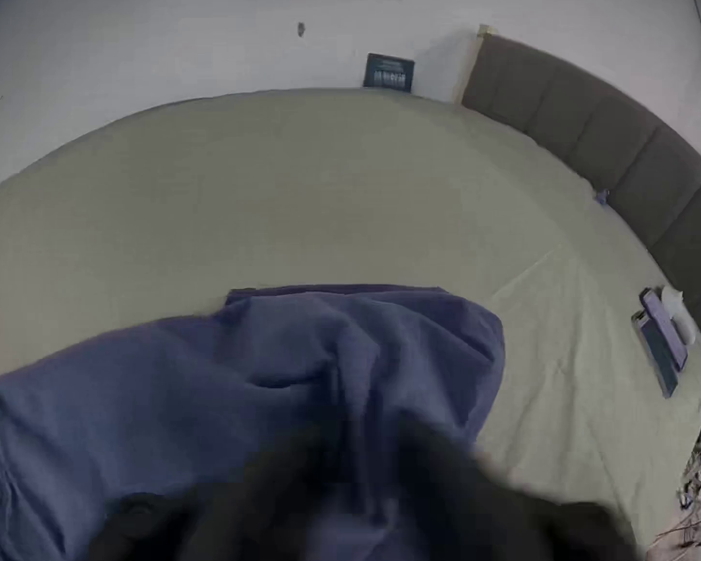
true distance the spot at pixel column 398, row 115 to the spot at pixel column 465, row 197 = 14 inches.
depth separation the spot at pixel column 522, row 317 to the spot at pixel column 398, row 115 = 13 inches.
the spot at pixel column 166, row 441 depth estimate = 4 inches.
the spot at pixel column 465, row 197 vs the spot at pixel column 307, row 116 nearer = The spot at pixel column 465, row 197.
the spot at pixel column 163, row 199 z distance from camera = 10 inches.
